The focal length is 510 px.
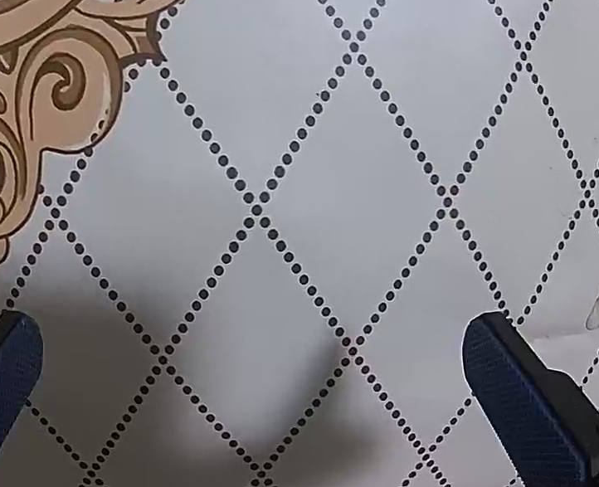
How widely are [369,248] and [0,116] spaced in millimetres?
138

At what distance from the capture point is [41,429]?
0.178 metres

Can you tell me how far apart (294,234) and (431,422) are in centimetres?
10.1

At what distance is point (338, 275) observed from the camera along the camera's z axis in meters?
0.182

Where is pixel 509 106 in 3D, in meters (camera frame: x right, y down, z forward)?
(0.081, -0.049, 0.180)

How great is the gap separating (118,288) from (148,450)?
0.068m

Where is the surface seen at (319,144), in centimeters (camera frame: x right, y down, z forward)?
(0.7, -3.3, 17.1)

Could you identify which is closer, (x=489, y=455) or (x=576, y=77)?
(x=576, y=77)

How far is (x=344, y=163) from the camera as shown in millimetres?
174

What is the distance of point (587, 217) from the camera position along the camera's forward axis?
196 millimetres

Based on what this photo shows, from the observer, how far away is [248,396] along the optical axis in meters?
0.187

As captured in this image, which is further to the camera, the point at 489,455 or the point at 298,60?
the point at 489,455

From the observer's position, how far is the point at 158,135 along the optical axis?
162 mm

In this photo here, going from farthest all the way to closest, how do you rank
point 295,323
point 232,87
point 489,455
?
1. point 489,455
2. point 295,323
3. point 232,87

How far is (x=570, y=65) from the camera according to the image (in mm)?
181

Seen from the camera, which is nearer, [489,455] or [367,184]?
[367,184]

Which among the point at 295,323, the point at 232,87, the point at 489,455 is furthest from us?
the point at 489,455

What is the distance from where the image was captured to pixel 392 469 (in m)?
0.205

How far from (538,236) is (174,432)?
6.36 inches

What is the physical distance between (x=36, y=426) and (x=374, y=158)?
16.6cm

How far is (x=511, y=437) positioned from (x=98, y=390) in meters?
0.144

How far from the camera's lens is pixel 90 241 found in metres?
0.166

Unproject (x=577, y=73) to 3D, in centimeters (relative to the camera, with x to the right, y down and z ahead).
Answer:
(11.7, -6.5, 18.2)
